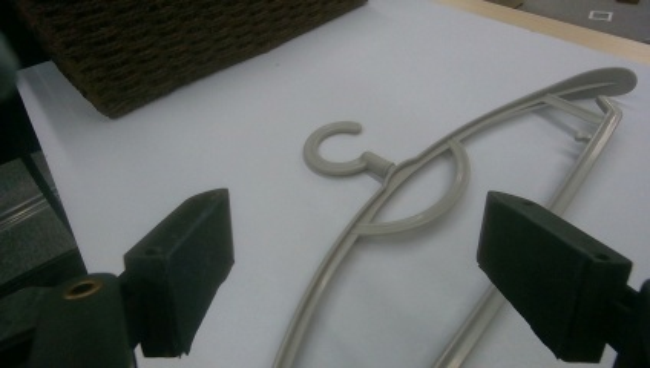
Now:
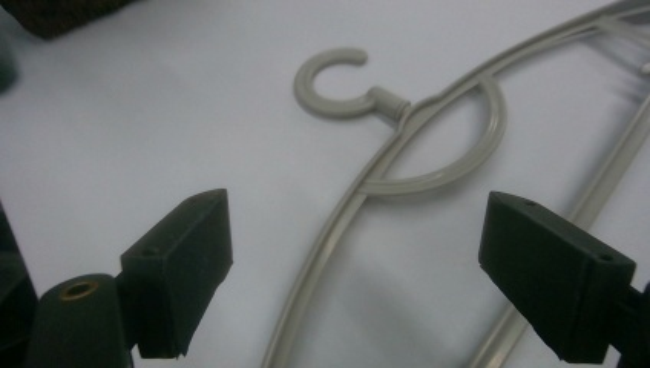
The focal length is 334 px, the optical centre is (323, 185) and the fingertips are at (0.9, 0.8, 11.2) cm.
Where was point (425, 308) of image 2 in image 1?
[404, 324]
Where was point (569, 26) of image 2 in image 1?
[522, 102]
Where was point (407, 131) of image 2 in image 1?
[391, 185]
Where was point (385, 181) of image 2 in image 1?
[374, 224]
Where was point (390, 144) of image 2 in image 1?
[377, 196]
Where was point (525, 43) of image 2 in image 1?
[486, 116]
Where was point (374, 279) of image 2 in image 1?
[364, 301]
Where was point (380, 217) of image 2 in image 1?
[369, 253]
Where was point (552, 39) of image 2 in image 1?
[509, 111]
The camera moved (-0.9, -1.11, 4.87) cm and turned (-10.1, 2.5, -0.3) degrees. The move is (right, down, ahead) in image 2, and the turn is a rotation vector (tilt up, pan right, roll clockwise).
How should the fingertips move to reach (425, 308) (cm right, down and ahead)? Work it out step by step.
Match in image 1: (404, 324)
Lens distortion: small
Corrected for the turn = (404, 324) rotated by (10.1, -2.5, 0.3) degrees = (384, 258)
Shift in y = 258 - 308 = -50 px
Pixels from centre = 258 - 185 = 73 px
Depth = (focal length * move down - pixels from centre * move ahead) / shift = (334 * (-1.11) - 73 * 4.87) / (-50) = (-370.74 - 355.51) / (-50) = -726.25 / (-50) = 14.5 cm
Right of the camera = (x - centre x) * depth / focal length = (425 - 323) * 14.5 / 334 = 4.4 cm
Down from the camera = (y - centre y) * depth / focal length = (308 - 185) * 14.5 / 334 = 5.3 cm
Offset = (right, down, depth) - fingertips = (4.4, 5.3, 14.5) - (0.9, 0.8, 11.2) = (3.5, 4.5, 3.3) cm
Between the fingers? no
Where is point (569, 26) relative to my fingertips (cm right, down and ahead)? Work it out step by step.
Match in image 1: (522, 102)
Lens distortion: small
Corrected for the turn = (522, 102) rotated by (10.1, -2.5, 0.3) degrees = (515, 40)
Shift in x = 515 - 569 = -54 px
Pixels from centre = 515 - 323 = 192 px
Depth = (focal length * move right - pixels from centre * move ahead) / shift = (334 * (-0.9) - 192 * 4.87) / (-54) = (-300.6 - 935.04) / (-54) = -1235.64 / (-54) = 22.9 cm
Right of the camera: about 17.0 cm
Down from the camera: about -11.0 cm
Offset = (right, down, depth) - fingertips = (17.0, -11.0, 22.9) - (0.9, 0.8, 11.2) = (16.1, -11.8, 11.7) cm
Between the fingers? no
